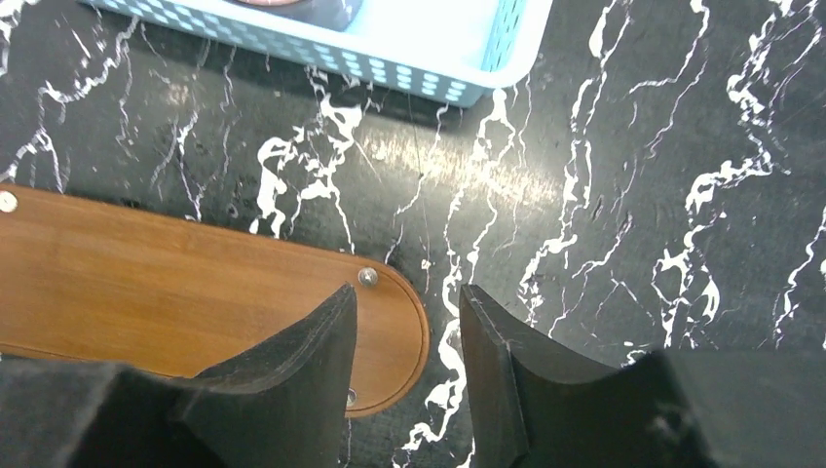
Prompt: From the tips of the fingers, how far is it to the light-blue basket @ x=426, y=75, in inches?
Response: 4.7

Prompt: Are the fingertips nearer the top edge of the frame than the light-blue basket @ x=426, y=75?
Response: no

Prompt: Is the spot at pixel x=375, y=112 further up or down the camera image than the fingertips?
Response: up

